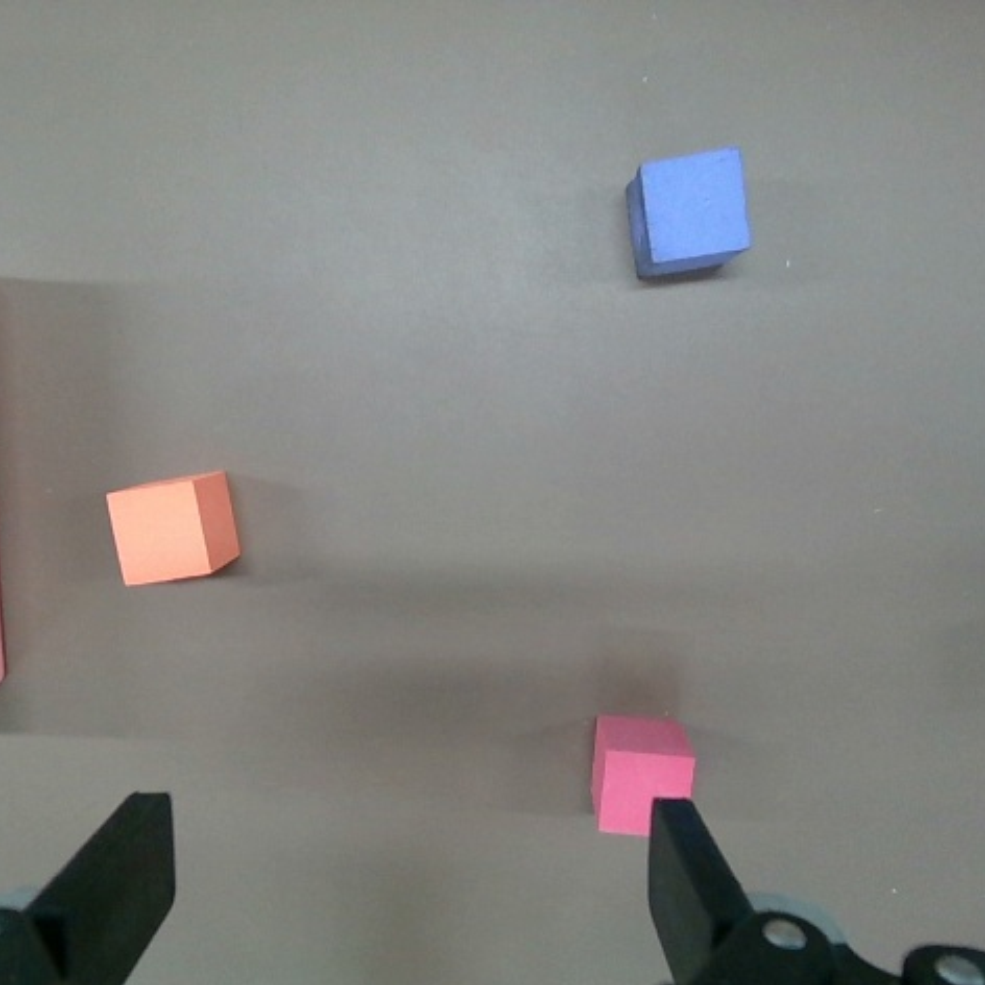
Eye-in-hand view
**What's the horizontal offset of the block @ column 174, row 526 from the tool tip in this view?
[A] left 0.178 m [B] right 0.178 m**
[A]

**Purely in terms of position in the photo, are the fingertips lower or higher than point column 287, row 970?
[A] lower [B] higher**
[B]

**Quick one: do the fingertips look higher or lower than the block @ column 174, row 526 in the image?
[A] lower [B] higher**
[A]

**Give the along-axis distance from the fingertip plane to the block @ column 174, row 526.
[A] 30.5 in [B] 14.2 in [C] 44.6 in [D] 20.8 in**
[B]

